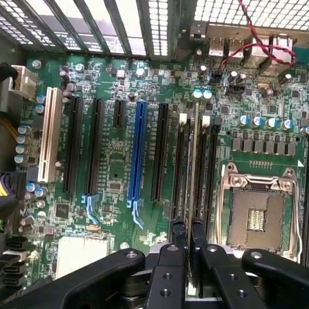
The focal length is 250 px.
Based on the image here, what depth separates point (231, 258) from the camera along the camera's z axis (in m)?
0.107

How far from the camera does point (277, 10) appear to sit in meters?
0.179

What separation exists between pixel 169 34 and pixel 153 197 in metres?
0.135

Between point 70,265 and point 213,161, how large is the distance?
0.160 metres

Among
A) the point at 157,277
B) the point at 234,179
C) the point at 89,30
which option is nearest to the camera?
the point at 157,277

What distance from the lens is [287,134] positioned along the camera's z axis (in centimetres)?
23.5

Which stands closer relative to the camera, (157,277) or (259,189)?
(157,277)

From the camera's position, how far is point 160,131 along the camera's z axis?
0.759ft

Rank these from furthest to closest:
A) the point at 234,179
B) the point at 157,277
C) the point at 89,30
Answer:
the point at 234,179, the point at 89,30, the point at 157,277

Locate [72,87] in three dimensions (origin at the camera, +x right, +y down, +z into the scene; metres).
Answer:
(-0.078, -0.063, 0.244)

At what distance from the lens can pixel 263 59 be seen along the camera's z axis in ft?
0.716

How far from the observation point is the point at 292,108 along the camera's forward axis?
0.236 meters

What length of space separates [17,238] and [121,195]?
0.343 feet

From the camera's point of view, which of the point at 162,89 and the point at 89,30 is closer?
the point at 89,30

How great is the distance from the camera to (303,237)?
0.226m

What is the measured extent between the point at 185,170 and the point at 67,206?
11.6 cm

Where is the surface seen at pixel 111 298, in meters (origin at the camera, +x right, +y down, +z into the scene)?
(-0.016, 0.054, 0.094)

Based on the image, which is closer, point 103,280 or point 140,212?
point 103,280

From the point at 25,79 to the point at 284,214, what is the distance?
264 millimetres

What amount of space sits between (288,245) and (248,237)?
38mm

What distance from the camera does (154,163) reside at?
0.755 feet

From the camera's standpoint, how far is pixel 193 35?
0.219 metres

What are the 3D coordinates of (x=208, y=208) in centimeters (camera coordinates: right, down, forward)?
(5.0, 4.9, 23.0)
